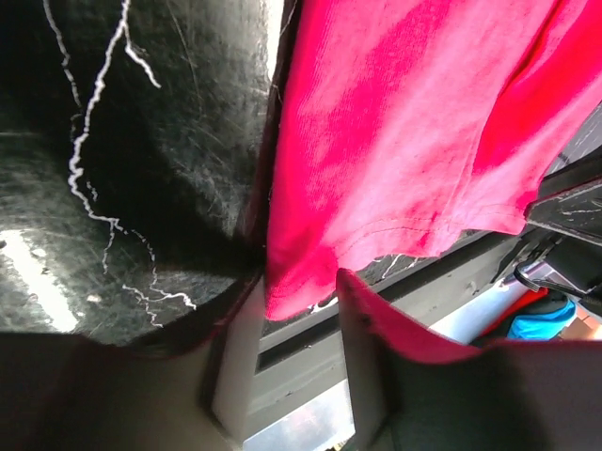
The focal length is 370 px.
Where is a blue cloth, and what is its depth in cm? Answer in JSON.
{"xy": [544, 326], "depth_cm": 72.6}
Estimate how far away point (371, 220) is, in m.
0.156
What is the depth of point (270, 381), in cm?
24.5
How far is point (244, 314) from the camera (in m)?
0.105
